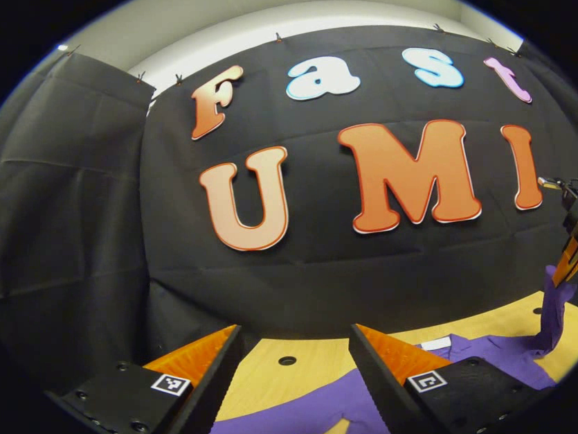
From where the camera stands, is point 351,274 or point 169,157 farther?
point 169,157

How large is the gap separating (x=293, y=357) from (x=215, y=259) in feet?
1.52

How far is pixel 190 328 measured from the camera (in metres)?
0.75

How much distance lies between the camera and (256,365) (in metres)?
0.53

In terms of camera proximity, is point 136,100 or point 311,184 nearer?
point 311,184

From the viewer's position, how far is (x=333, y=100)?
0.61m

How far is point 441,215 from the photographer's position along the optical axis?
0.50 metres

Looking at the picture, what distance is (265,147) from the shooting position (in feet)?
2.27

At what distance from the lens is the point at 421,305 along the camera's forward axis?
1.810 feet

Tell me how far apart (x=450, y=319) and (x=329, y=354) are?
43.9 cm

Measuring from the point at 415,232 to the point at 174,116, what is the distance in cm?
114.9

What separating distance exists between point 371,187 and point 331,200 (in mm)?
118

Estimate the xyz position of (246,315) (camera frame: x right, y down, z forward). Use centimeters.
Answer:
(-15.9, 41.0, 73.2)

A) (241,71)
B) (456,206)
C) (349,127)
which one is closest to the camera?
(456,206)

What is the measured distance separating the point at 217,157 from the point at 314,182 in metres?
0.39

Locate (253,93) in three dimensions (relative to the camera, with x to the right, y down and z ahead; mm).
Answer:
(-140, -543, 725)

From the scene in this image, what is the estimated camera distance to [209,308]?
0.77m

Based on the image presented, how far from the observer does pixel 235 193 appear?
2.390ft

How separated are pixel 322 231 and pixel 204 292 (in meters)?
0.53

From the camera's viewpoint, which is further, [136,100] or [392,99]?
[136,100]

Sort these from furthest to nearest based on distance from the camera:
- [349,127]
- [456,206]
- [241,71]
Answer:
[241,71], [349,127], [456,206]

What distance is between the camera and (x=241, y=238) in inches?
28.12

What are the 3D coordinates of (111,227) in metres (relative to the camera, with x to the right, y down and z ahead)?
(-0.723, 0.033, 0.686)
